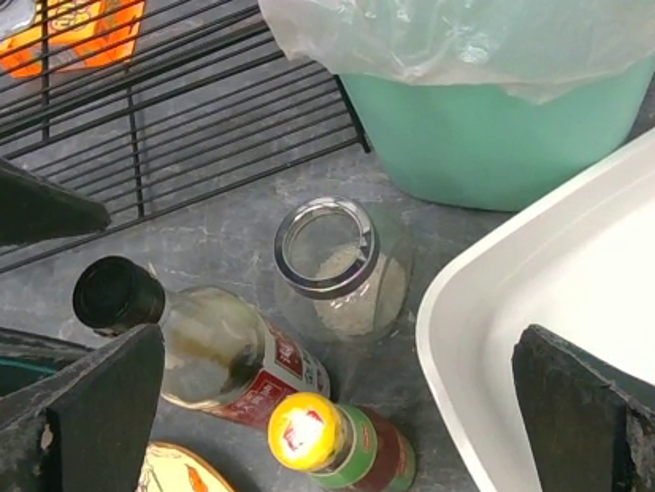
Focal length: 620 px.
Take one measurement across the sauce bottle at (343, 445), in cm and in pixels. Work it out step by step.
Physical span: about 4.4 cm
Endpoints: (322, 487), (362, 408)
Span in pixels = sqrt((362 - 322)^2 + (487 - 408)^2) = 89 px
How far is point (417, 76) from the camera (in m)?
0.285
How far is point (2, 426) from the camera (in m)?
0.088
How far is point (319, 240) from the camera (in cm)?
40.1
